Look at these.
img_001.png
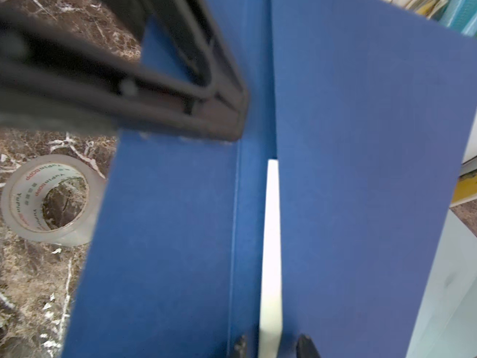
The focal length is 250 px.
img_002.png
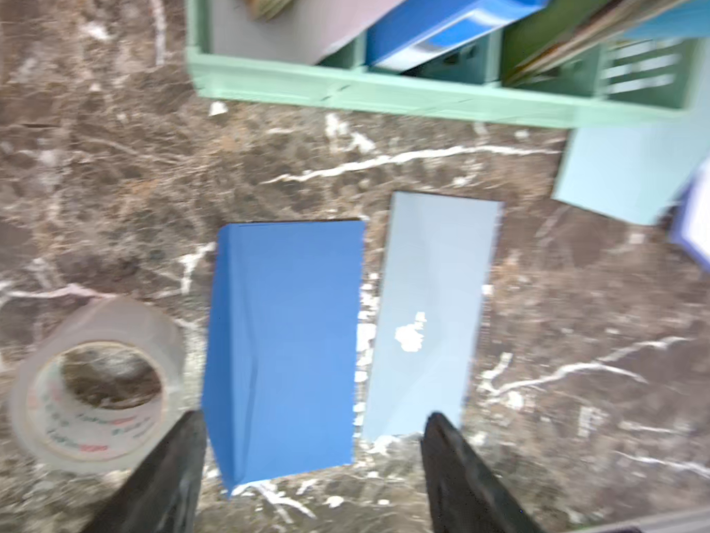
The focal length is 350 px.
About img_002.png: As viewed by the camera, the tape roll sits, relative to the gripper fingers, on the left.
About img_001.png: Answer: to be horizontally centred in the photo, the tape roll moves right.
